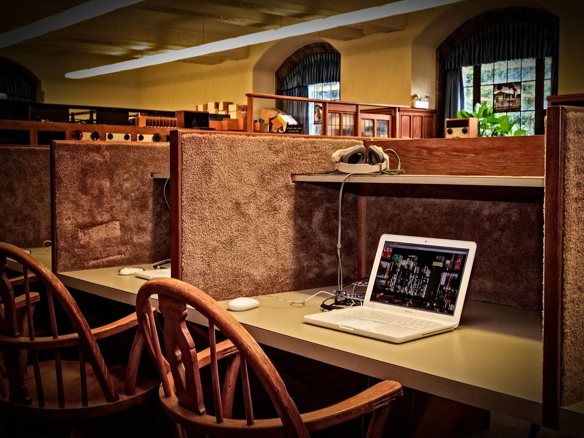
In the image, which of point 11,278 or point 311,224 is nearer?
point 311,224

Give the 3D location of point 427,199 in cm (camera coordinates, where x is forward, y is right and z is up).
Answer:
(164, 38, 6)

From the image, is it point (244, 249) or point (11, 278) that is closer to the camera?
point (244, 249)

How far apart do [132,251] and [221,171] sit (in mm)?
798

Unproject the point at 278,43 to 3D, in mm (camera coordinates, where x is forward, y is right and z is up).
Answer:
(10110, -236, 3055)

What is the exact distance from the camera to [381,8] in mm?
5605

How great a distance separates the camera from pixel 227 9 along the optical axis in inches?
320

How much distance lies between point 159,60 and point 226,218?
7111mm

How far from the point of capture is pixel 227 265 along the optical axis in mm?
1553

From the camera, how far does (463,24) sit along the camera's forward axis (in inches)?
320

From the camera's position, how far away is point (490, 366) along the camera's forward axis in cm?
98

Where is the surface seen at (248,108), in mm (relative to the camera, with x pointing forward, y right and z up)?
(6372, -474, 1211)

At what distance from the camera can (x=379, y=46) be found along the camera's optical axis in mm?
8749

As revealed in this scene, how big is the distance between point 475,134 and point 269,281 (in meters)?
6.43

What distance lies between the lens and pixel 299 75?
1056 cm

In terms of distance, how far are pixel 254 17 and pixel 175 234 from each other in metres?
7.72

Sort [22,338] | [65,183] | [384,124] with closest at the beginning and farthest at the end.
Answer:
1. [22,338]
2. [65,183]
3. [384,124]

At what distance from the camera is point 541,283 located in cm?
143

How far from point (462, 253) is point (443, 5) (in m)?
7.33

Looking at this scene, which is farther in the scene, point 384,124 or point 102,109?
point 384,124

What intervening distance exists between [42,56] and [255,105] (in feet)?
15.8

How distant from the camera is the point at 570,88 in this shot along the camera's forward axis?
6879 millimetres

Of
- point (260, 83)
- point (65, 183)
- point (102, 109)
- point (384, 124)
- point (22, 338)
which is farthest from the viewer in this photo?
point (260, 83)
